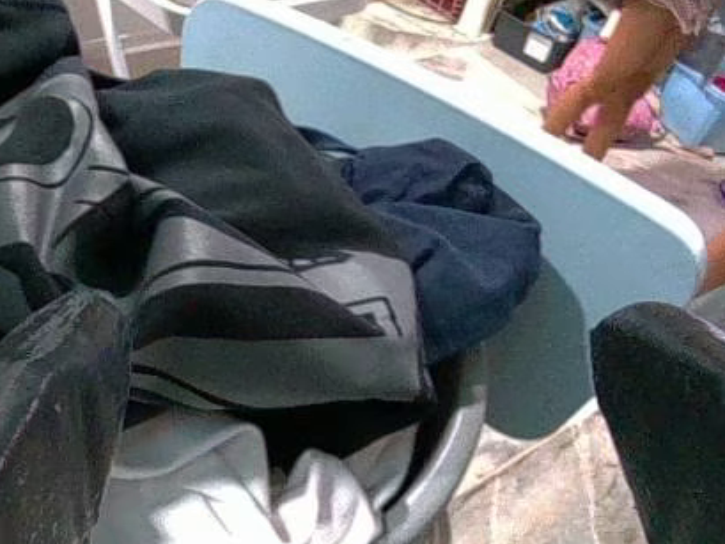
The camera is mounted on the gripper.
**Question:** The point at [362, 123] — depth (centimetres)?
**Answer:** Estimated at 46.9 cm.

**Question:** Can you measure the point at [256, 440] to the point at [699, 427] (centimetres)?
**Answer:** Close to 21.9 cm.

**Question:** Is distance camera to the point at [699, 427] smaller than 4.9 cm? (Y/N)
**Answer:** N

